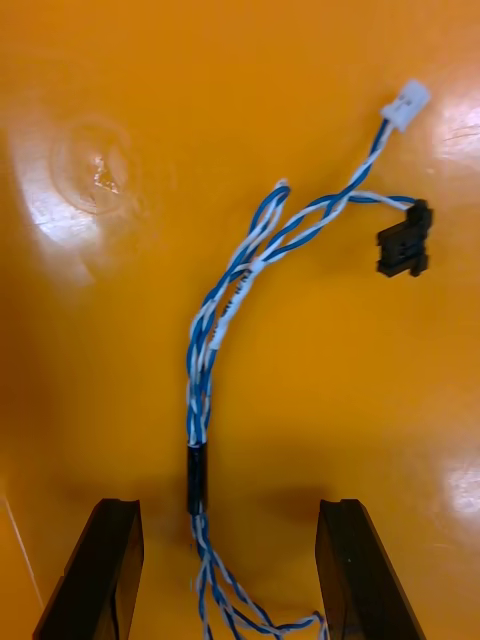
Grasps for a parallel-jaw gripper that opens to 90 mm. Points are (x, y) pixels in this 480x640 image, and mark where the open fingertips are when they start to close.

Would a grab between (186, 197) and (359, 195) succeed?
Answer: No

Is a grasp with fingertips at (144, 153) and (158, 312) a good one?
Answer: No

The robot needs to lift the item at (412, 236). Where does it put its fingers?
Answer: [[386, 324], [391, 137]]

